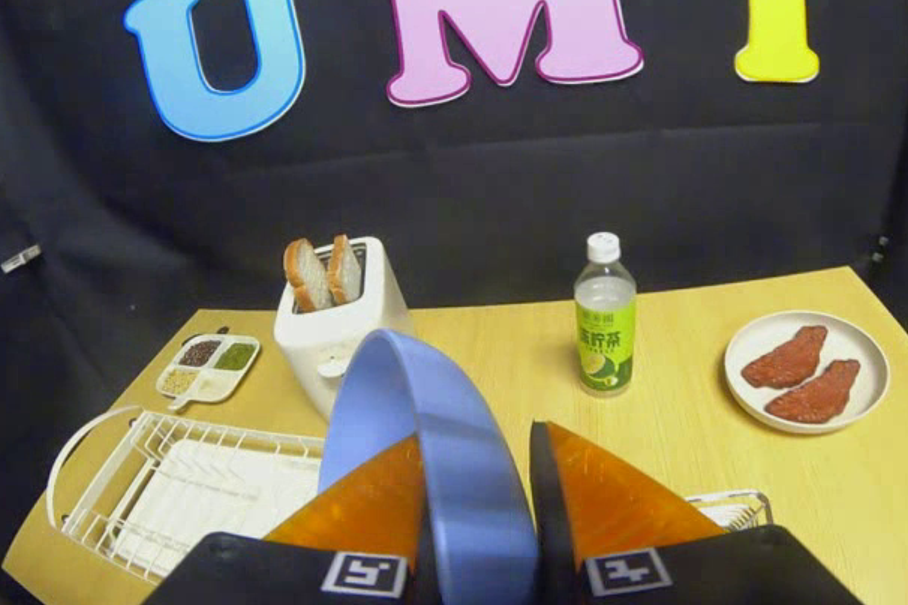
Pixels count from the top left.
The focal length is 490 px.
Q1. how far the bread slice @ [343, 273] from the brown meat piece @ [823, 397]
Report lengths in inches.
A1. 21.2in

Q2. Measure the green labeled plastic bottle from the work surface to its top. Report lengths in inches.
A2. 8.4in

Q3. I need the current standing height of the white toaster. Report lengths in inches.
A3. 7.2in

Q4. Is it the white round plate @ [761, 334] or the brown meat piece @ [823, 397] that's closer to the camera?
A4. The brown meat piece

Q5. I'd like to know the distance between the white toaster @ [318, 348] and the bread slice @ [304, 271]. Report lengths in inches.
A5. 4.0in

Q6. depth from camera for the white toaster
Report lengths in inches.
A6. 16.8in

